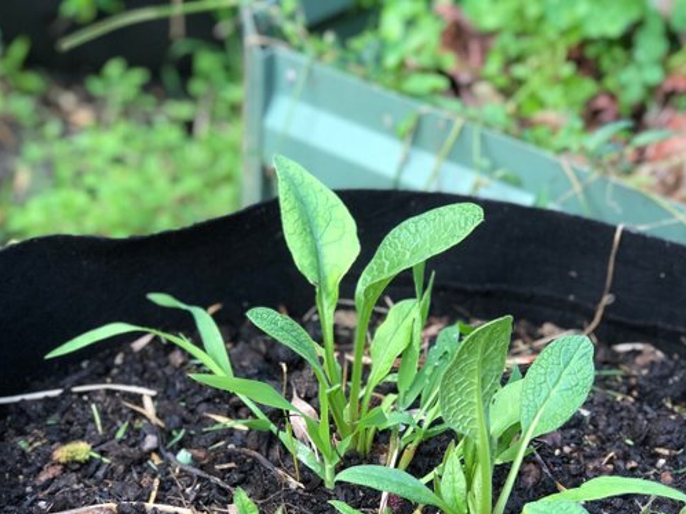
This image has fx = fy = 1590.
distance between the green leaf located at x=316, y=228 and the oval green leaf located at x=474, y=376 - 4.4 inches.
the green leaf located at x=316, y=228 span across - 1.3 inches.
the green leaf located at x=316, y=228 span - 2.9 inches.
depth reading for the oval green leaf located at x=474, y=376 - 27.0 inches.
